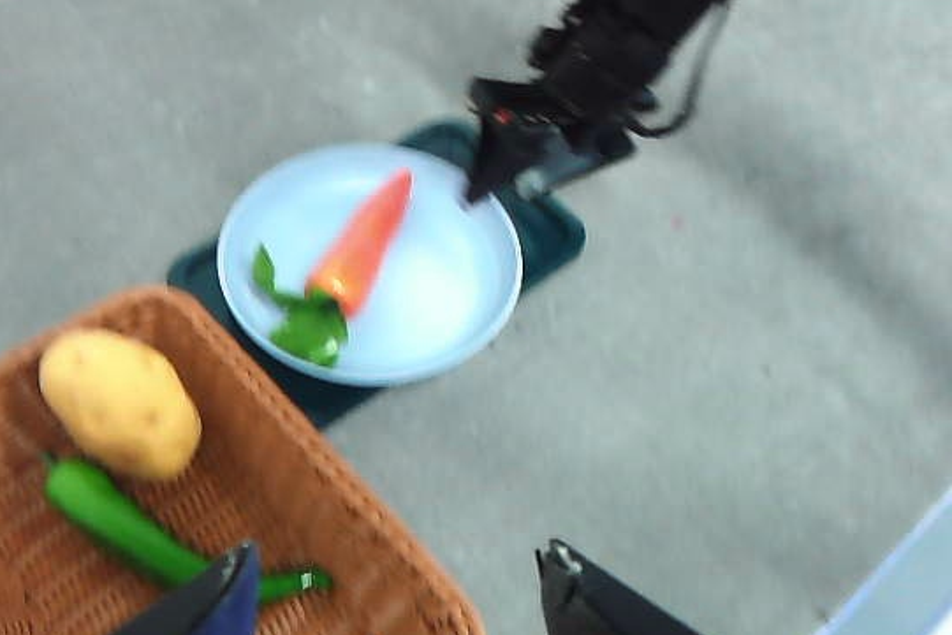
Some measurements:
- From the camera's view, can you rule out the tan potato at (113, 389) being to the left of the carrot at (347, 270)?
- no
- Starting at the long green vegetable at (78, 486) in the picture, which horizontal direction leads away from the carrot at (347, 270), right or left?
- left
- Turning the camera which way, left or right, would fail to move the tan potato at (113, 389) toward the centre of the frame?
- right
